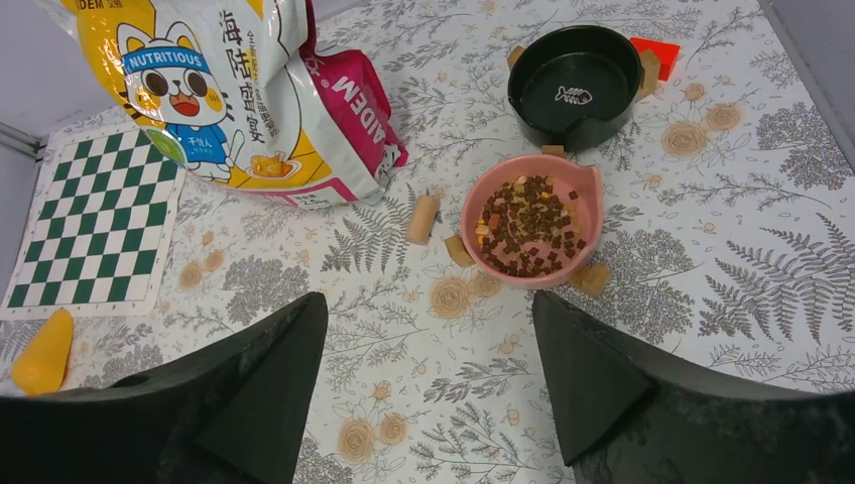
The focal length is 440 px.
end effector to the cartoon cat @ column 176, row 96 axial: 30 centimetres
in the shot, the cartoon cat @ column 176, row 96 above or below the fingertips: Above
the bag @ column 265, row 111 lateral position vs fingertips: Left by 14 centimetres
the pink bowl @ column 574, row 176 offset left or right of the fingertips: Right by 13 centimetres
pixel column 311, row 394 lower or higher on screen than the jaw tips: Lower
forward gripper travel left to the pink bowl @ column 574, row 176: 23 centimetres
